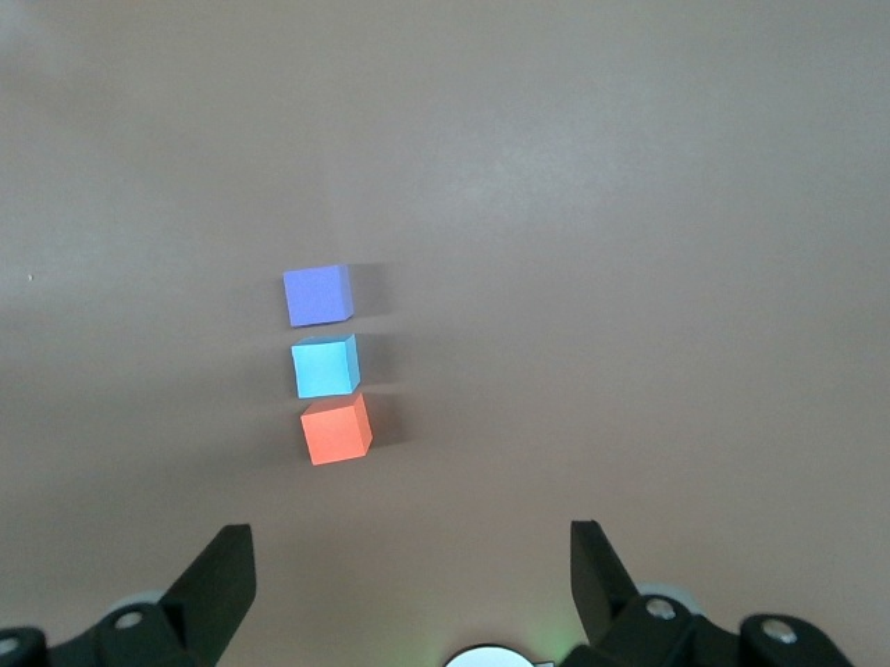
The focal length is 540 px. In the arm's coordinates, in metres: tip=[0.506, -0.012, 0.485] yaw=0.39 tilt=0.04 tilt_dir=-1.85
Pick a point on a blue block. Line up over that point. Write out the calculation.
Blue block: pixel (327, 366)
Going straight down, the gripper lands at: (445, 325)
Offset right in the picture ≈ -0.130 m
Offset up in the picture ≈ -0.035 m
Picture right, in the arm's axes = (cos(yaw), sin(yaw)) = (cos(0.39), sin(0.39)) = (0.925, 0.380)
Picture up, in the arm's axes = (-sin(yaw), cos(yaw)) = (-0.380, 0.925)
Move = offset right × picture right + offset up × picture up = -0.130 × (0.925, 0.380) + (-0.035) × (-0.380, 0.925) = (-0.107, -0.082) m
New position = tip + move = (0.506, -0.012) + (-0.107, -0.082) = (0.399, -0.094) m
Distance to move = √((-0.107)² + (-0.082)²) = 0.135 m
Lined up before moving (within 0.02 m)? 0.135 ≥ 0.02, so no
